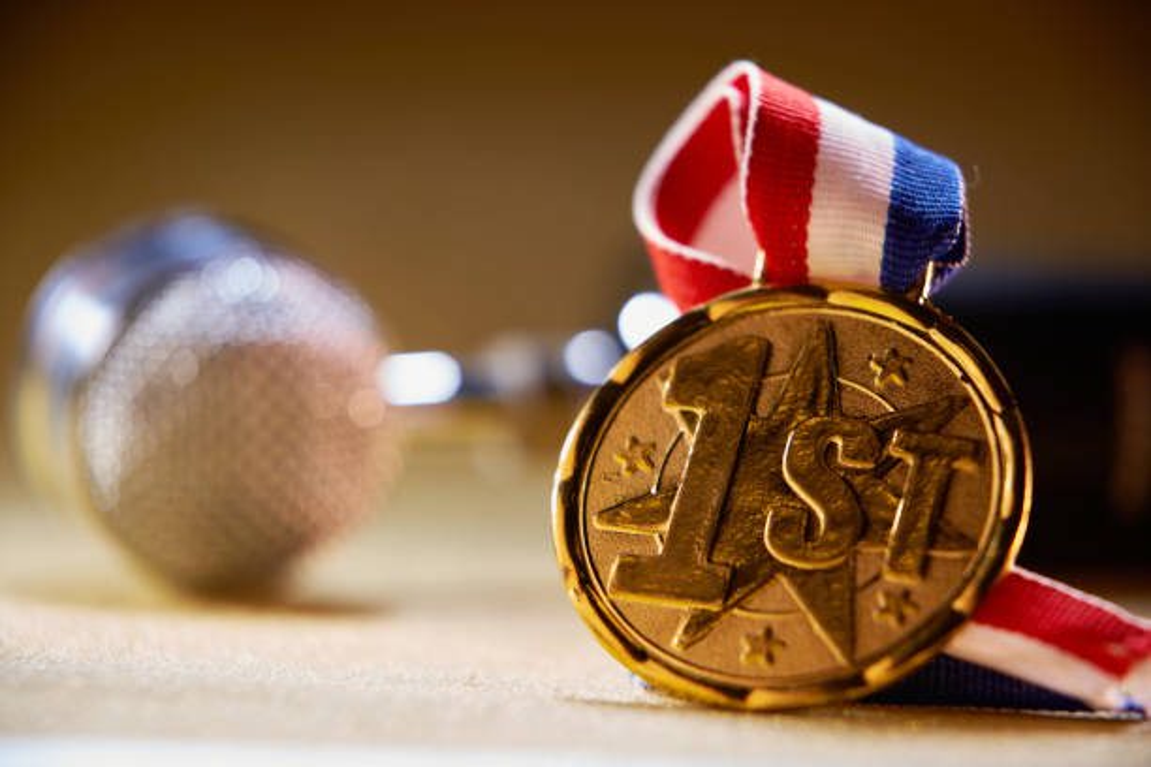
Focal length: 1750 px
the microphone at (204,401) broader than 0.039 meters
Answer: Yes
Determine whether the gold medal at (790,497) is narrower than 0.08 meters.
Answer: Yes
Using depth, how far is the gold medal at (790,497) from the microphone at (204,401) in metres?
Answer: Around 0.098 meters, point to point.
